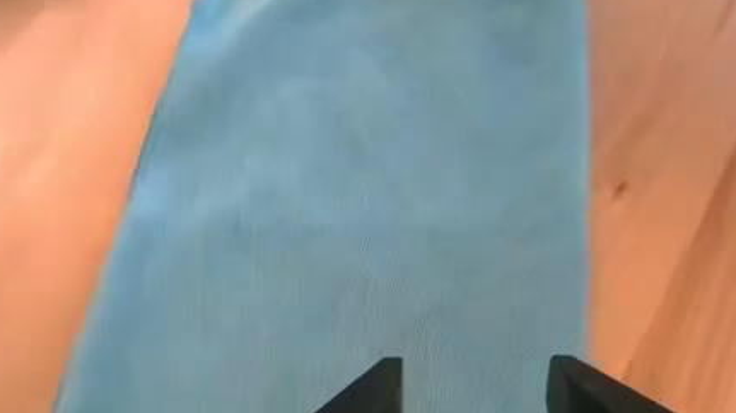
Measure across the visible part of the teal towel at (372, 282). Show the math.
Real span: about 19.8 cm
Edge pixels: (101, 278), (584, 286)
Span in the image = sqrt((584 - 101)^2 + (286 - 278)^2) = 483 px
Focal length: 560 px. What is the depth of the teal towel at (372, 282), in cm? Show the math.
Distance from the camera = focal length * real span / span in the image = 560 * 19.8 / 483 = 23.0 cm
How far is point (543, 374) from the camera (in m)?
0.18
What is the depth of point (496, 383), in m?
0.19
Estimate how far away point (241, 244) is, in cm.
22.8
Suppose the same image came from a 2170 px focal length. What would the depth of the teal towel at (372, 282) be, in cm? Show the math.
Distance from the camera = focal length * real span / span in the image = 2170 * 19.8 / 483 = 89.0 cm
